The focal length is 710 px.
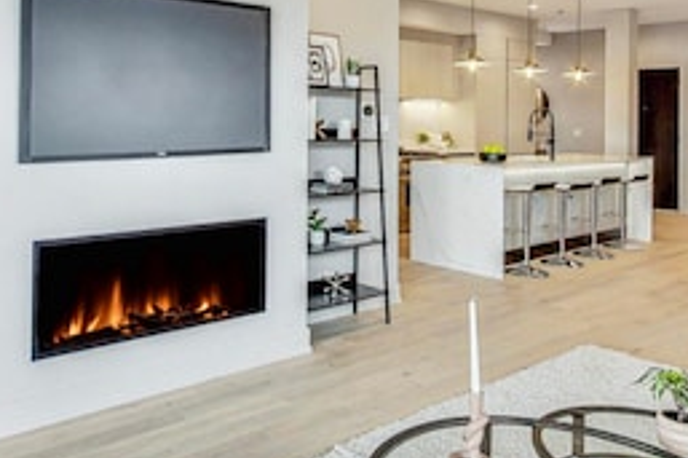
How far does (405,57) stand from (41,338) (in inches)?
265

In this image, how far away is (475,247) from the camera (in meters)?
6.62

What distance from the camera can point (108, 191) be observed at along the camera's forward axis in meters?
3.23

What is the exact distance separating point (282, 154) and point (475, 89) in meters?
6.42

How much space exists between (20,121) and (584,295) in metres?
4.54

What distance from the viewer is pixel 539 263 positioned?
7040 mm

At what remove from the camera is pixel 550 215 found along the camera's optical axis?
23.6ft

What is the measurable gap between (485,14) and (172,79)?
23.9ft

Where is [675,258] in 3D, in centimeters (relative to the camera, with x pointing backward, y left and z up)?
(-766, -313, -20)

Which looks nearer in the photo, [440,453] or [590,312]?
[440,453]

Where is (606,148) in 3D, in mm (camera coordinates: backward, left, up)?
(-9954, -3338, 1139)

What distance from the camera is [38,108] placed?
2.90 m

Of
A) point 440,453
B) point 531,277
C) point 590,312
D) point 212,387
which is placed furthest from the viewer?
point 531,277

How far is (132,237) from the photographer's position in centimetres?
335

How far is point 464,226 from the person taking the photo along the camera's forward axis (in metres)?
6.67

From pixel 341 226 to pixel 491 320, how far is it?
3.83ft

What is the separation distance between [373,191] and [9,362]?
2.75 metres

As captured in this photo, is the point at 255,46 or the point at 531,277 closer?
the point at 255,46

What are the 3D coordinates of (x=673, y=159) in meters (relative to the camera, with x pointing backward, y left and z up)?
(-11.06, -4.59, 1.11)

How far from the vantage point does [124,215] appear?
3.32 metres

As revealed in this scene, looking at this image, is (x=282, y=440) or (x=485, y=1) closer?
(x=282, y=440)

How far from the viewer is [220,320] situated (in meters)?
3.82

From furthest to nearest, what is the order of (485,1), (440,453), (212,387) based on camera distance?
(485,1), (212,387), (440,453)
